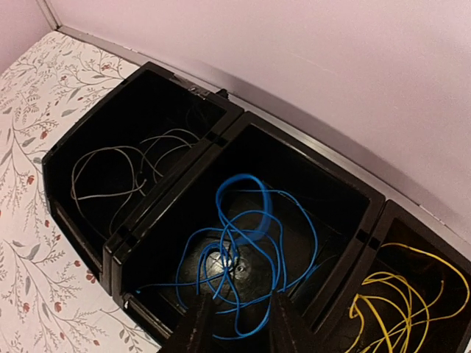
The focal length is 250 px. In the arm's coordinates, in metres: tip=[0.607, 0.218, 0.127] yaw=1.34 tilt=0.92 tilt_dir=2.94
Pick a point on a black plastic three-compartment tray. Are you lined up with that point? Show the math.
Black plastic three-compartment tray: pixel (154, 102)
Where the gripper would land, going straight down: (244, 299)
Gap right in the picture ≈ -0.088 m
Gap up in the picture ≈ 0.188 m
Picture right, in the arm's axes = (cos(yaw), sin(yaw)) = (cos(1.34), sin(1.34)) = (0.229, 0.973)
Picture up, in the arm's axes = (-sin(yaw), cos(yaw)) = (-0.973, 0.229)
Move = gap right × picture right + gap up × picture up = -0.088 × (0.229, 0.973) + 0.188 × (-0.973, 0.229) = (-0.203, -0.043) m
Target = tip + move = (0.607, 0.218) + (-0.203, -0.043) = (0.404, 0.175) m
Length of the move = √((-0.203)² + (-0.043)²) = 0.208 m
Lined up (within 0.02 m)? 0.208 ≥ 0.02, so no
